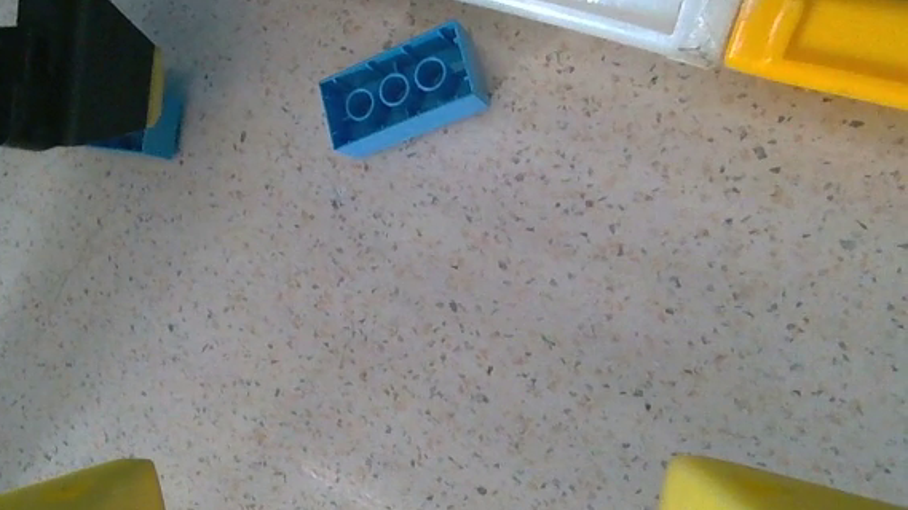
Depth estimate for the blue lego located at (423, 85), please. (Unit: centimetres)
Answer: From where the picture was taken, the blue lego located at (423, 85) is about 24.4 centimetres away.
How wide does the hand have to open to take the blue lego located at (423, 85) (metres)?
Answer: A gripper closing on the blue lego located at (423, 85) needs an opening of about 0.036 metres.
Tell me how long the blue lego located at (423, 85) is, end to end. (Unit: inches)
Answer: The estimated length of the blue lego located at (423, 85) is 2.6 inches.
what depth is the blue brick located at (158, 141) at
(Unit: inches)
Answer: Measured from the camera, the blue brick located at (158, 141) is 12.3 inches away.
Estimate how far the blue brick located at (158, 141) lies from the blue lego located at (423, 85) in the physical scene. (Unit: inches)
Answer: The real-world distance between the blue lego located at (423, 85) and the blue brick located at (158, 141) is approximately 5.8 inches.
